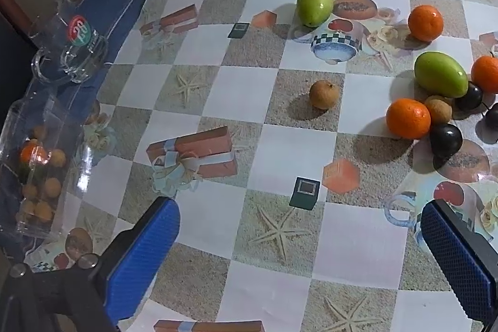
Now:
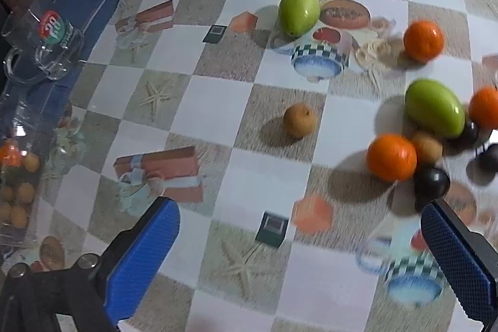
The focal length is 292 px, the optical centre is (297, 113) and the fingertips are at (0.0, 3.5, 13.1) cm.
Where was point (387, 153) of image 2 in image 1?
[404, 112]
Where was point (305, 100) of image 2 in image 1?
[327, 79]
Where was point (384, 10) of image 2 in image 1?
[388, 2]
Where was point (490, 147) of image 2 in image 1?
[494, 106]
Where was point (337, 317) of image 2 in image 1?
[372, 274]
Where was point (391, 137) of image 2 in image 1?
[406, 100]
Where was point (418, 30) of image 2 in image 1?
[420, 13]
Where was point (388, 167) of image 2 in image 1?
[406, 123]
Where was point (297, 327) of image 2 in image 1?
[333, 288]
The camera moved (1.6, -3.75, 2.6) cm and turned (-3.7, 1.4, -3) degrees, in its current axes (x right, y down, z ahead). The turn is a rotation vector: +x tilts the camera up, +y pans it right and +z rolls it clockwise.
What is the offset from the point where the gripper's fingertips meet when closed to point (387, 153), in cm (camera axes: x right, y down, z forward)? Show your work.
Same point in image 1: (404, 112)
Lens distortion: small
With the camera's turn undone = (404, 112) rotated by (3.7, -1.4, 3) degrees = (397, 99)
Parallax in y = 99 - 153 = -54 px
Pixels from centre = 99 - 113 = -14 px
Depth = (focal length * move down - pixels from centre * move ahead) / parallax = (292 * (-3.75) - (-14) * 2.6) / (-54) = (-1095 - (-36.4)) / (-54) = -1058.6 / (-54) = 19.6 cm
Right of the camera: about 6.2 cm
Down from the camera: about 2.8 cm
Offset = (right, down, depth) - fingertips = (6.2, 2.8, 19.6) - (0.0, 3.5, 13.1) = (6.2, -0.7, 6.5) cm
Between the fingers? no
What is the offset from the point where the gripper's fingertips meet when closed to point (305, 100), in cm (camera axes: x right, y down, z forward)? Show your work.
Same point in image 1: (327, 79)
Lens distortion: small
With the camera's turn undone = (327, 79) rotated by (3.7, -1.4, 3) degrees = (322, 61)
Parallax in y = 61 - 100 = -39 px
Pixels from centre = 61 - 113 = -52 px
Depth = (focal length * move down - pixels from centre * move ahead) / parallax = (292 * (-3.75) - (-52) * 2.6) / (-39) = (-1095 - (-135.2)) / (-39) = -959.8 / (-39) = 24.6 cm
Right of the camera = (x - centre x) * depth / focal length = (305 - 297) * 24.6 / 292 = 0.7 cm
Down from the camera = (y - centre y) * depth / focal length = (100 - 113) * 24.6 / 292 = -1.1 cm
Offset = (right, down, depth) - fingertips = (0.7, -1.1, 24.6) - (0.0, 3.5, 13.1) = (0.7, -4.6, 11.5) cm
Between the fingers? no
